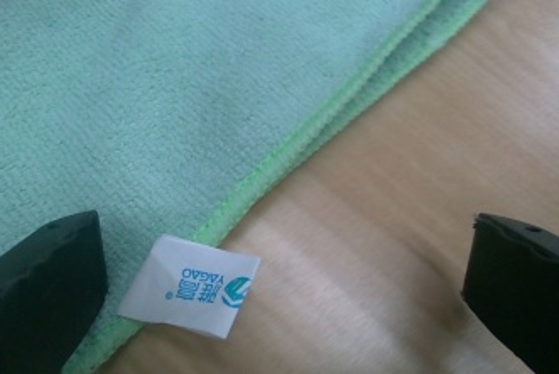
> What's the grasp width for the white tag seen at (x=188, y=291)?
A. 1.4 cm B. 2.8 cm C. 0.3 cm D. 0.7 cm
B
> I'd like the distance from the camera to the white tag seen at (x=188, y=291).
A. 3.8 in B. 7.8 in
A
